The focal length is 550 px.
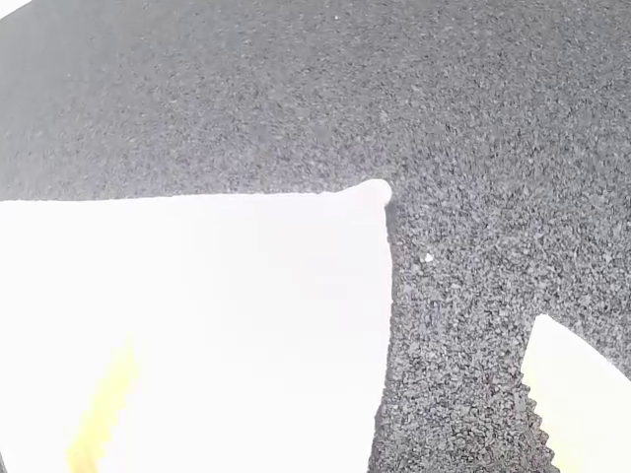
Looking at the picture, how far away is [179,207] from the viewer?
0.786 ft

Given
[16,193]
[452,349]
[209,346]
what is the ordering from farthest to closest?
[16,193], [209,346], [452,349]

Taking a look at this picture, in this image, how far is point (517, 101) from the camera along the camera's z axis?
0.694 feet

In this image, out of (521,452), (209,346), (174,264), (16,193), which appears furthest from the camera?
(16,193)

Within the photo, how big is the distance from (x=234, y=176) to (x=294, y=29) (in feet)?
0.343

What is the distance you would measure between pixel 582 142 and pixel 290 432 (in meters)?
0.156

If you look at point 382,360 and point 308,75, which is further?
point 308,75

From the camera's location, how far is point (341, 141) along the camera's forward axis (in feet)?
0.751

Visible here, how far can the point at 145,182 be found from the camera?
0.256m

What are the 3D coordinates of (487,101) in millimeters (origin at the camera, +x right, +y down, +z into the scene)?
(71, -62, 217)

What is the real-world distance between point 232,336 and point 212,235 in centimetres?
4.9

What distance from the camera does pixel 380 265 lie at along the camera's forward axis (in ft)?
0.635

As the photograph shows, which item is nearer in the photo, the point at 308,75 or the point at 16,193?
the point at 308,75

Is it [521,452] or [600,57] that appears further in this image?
[600,57]

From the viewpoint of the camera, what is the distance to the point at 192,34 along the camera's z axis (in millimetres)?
318

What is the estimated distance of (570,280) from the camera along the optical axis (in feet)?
0.549

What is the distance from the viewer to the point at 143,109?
291 millimetres

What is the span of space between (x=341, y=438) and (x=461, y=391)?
41 mm

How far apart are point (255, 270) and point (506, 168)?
105 mm

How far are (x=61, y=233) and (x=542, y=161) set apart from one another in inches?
9.30

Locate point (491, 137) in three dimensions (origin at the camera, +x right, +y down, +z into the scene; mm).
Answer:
(68, -44, 207)

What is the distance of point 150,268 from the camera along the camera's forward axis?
0.227 meters

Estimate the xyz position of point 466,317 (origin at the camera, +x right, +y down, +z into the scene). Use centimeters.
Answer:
(4.8, 2.3, 17.3)
